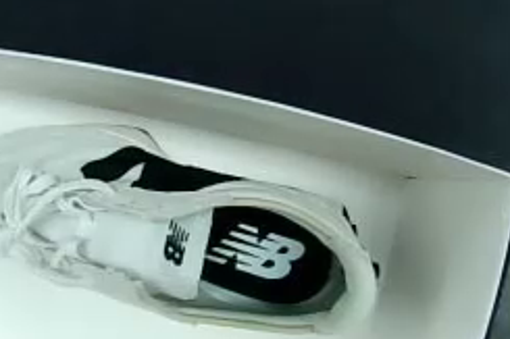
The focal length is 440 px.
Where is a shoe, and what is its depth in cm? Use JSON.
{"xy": [202, 246], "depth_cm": 22.5}
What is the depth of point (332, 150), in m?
0.267
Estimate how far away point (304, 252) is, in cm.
28.0
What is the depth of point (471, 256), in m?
0.212
